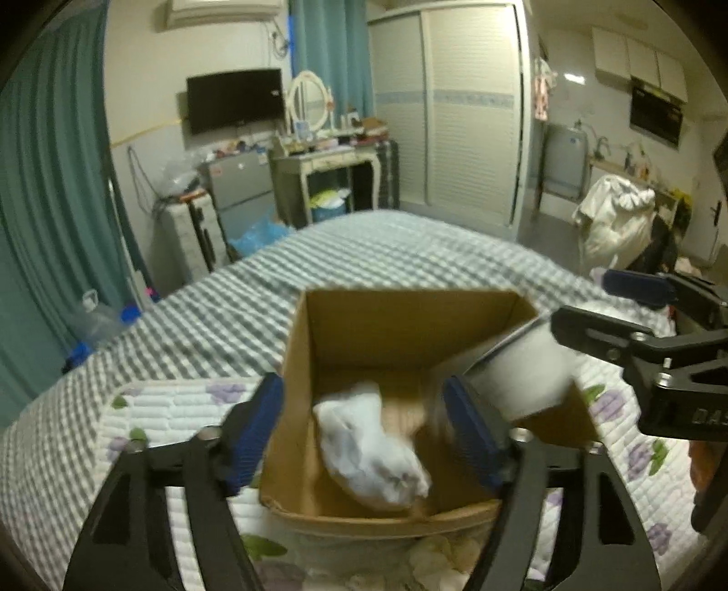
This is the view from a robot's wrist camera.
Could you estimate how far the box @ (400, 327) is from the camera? roughly 265 millimetres
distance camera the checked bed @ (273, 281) roughly 424 millimetres
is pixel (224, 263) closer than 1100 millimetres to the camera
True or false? false
